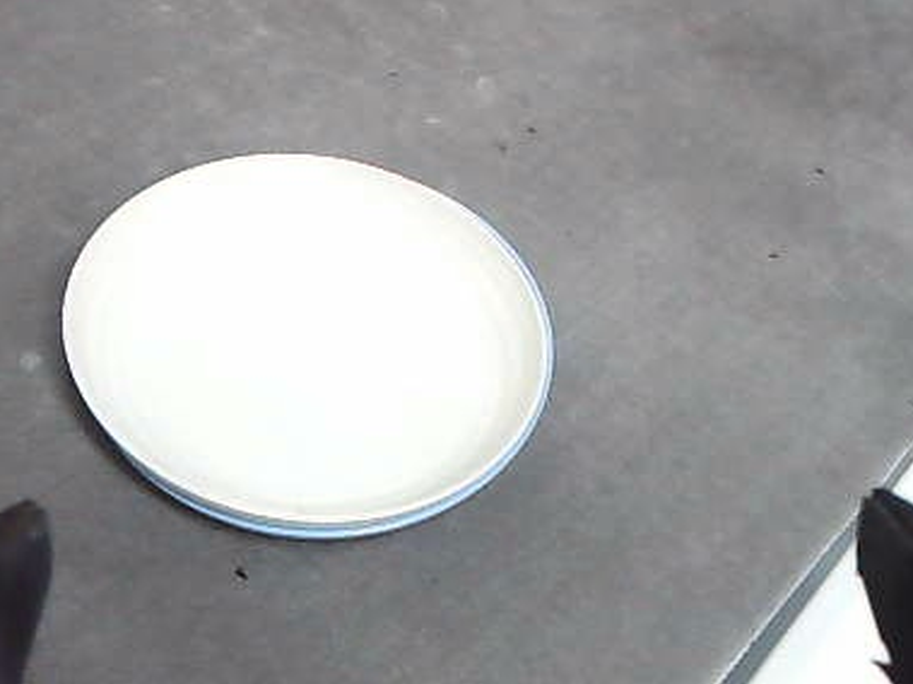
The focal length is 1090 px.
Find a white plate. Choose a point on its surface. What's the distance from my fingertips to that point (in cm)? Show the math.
Where the fingertips would meet: pixel (467, 526), depth ≈ 12.3 cm
White plate: pixel (309, 340), depth ≈ 48.9 cm
Forward = object depth − fingertip depth = 48.9 − 12.3 = 36.6 cm
Right of the fingertips ≈ -6.8 cm
Down from the fingertips ≈ 0.5 cm
Straight-line distance = √(forward² + right² + down²) = √(36.6² + (-6.8)² + 0.5²) = 37.2 cm
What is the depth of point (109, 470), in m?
0.441
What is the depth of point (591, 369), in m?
0.506
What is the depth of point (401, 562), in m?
0.431
